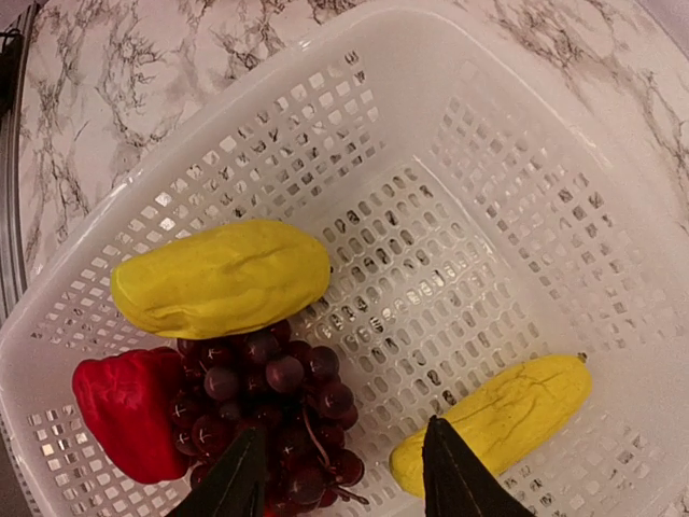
**depth of the point at [140, 228]**
around 16.9cm

**depth of the point at [438, 27]**
around 14.6cm

**depth of the point at [621, 208]**
around 11.9cm

**depth of the point at [592, 204]**
around 13.3cm

